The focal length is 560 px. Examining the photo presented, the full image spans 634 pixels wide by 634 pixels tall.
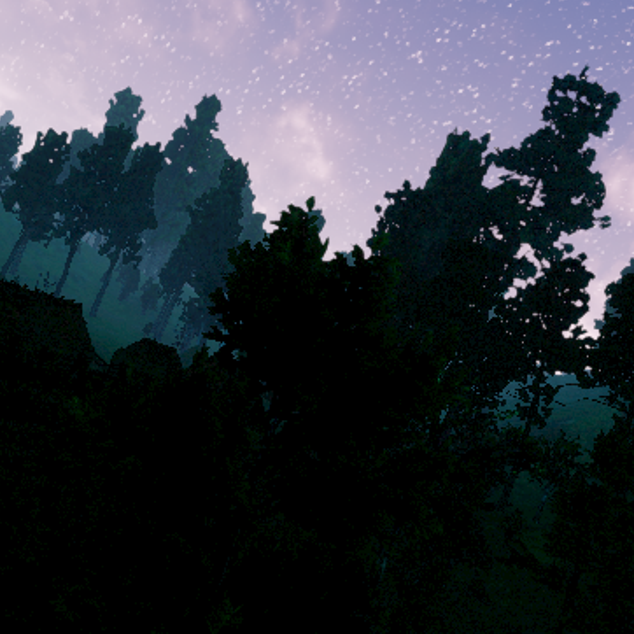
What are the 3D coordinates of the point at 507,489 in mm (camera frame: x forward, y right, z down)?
(64024, 21268, 19584)

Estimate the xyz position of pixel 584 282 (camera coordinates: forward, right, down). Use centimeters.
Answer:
(6865, 3086, -378)

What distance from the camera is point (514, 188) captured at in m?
83.8

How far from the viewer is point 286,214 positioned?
500 cm

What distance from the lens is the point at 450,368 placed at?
216 ft

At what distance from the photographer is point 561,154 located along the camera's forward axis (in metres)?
84.4

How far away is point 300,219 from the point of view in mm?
5001

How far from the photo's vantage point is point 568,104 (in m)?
85.4

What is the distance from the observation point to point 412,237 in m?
80.1

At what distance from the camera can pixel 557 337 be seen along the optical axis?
64977 mm

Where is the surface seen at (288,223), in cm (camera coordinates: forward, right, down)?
(470, -25, -77)

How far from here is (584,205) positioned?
8024cm
